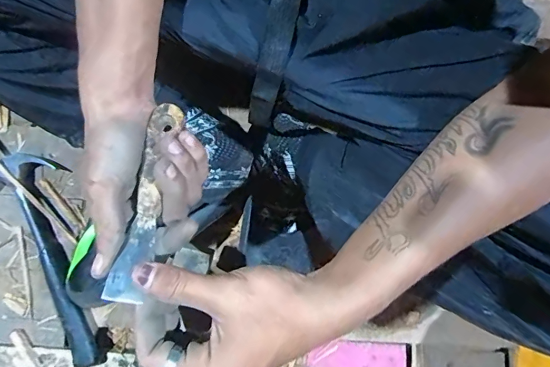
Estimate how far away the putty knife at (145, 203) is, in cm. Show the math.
Edges: (174, 105), (121, 302)
Physical size across the line of sight ~ 15.2 cm
Apparent size = sqrt((174 - 121)**2 + (302 - 105)**2) = 204 px
Focal length ~ 400 px
Distance from the camera = focal length * physical size / apparent size = 400 * 15.2 / 204 = 29.8 cm
